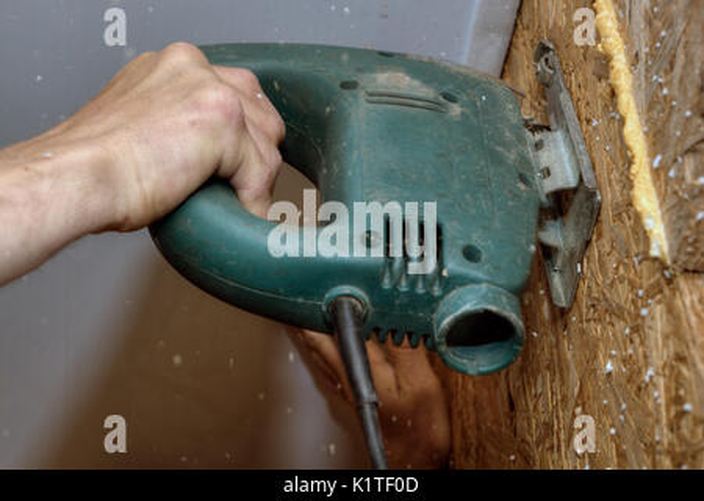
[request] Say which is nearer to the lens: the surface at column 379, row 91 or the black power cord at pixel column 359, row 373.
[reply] black power cord at pixel column 359, row 373
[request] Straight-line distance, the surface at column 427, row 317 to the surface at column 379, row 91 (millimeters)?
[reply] 132
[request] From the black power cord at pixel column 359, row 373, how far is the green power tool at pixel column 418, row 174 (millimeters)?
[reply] 108
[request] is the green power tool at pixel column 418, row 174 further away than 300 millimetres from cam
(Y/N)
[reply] Y
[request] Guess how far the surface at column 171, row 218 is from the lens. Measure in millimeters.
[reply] 544
